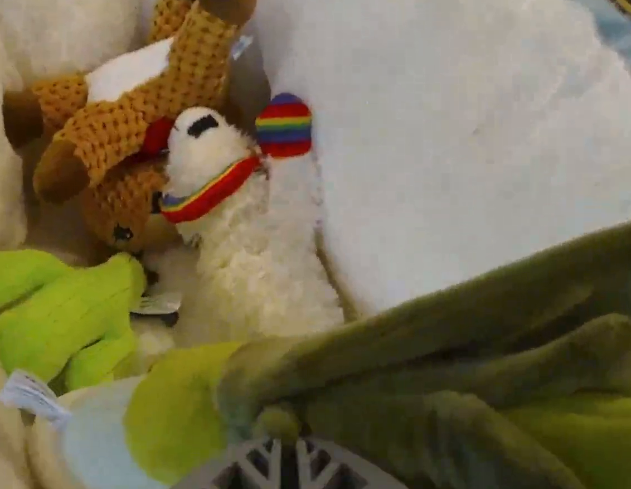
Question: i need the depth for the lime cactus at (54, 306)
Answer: ~25.3 cm

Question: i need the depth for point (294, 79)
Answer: ~28.6 cm

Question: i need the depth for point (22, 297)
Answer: ~25.0 cm

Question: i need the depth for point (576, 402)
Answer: ~8.8 cm

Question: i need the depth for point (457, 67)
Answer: ~23.5 cm

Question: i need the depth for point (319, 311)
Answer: ~28.1 cm

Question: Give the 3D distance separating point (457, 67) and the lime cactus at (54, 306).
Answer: ~21.6 cm

